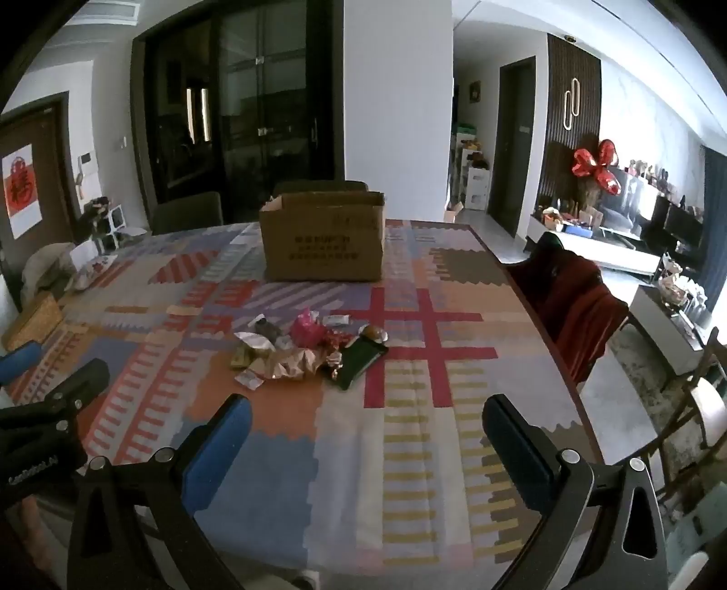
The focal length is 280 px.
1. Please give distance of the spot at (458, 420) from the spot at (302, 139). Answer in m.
1.696m
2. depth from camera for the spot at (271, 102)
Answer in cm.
126.9cm
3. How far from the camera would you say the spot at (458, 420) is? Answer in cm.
30.8cm
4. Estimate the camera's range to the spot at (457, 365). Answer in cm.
37.9cm
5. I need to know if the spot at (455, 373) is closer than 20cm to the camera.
no
